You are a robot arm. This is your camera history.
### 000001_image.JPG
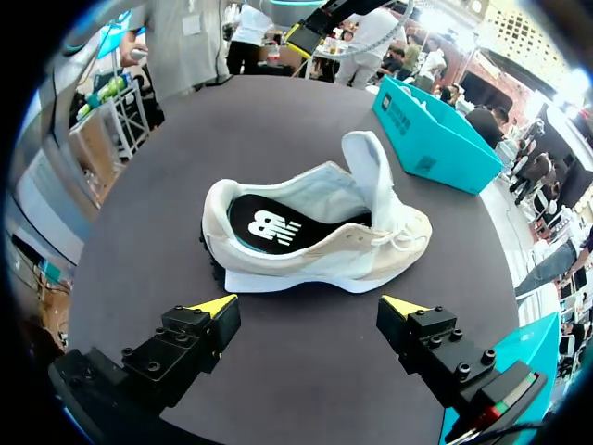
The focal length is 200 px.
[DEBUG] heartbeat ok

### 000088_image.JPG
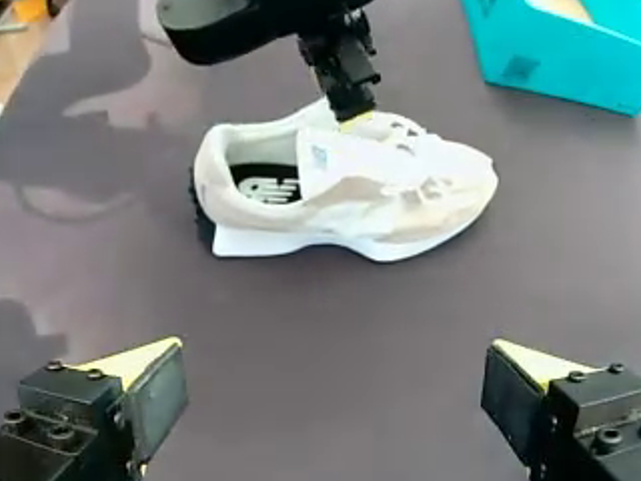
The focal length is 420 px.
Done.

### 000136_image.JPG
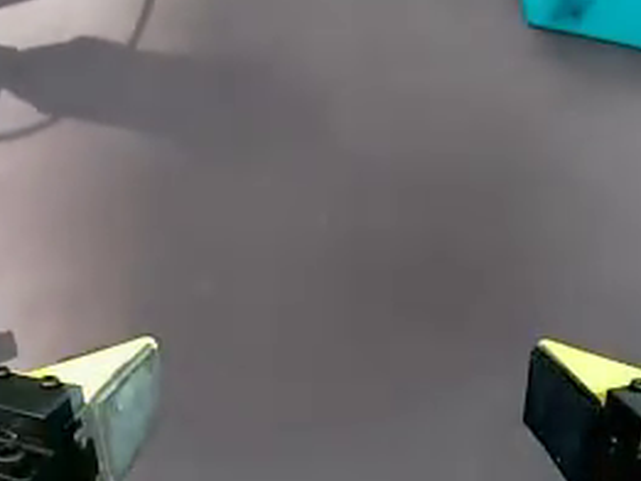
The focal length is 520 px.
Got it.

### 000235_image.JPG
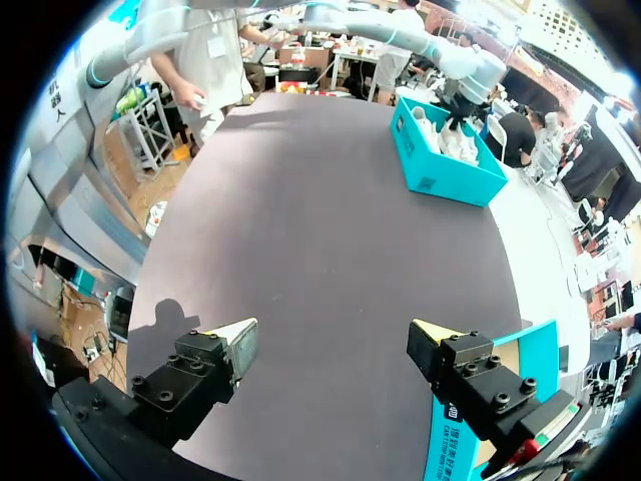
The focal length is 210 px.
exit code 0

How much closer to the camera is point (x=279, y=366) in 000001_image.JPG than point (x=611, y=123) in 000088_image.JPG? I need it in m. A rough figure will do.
0.34 m
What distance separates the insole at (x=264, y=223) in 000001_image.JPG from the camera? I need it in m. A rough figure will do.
About 0.18 m
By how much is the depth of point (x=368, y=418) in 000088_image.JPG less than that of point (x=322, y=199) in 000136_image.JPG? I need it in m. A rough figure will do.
0.06 m
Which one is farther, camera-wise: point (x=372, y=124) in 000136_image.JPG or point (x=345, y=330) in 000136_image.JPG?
Point (x=372, y=124) in 000136_image.JPG
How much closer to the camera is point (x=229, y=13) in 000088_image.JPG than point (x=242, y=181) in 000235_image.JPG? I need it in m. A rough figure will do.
0.31 m
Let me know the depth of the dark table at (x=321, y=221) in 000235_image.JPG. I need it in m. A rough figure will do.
About 0.45 m
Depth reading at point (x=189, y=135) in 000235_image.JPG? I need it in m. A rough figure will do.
About 1.63 m
